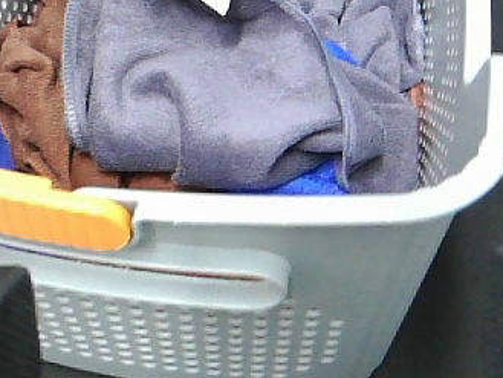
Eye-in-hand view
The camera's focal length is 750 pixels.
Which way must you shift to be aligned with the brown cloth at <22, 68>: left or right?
Confirmed: left.
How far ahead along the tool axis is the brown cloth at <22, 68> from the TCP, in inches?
Estimated 11.8 in.
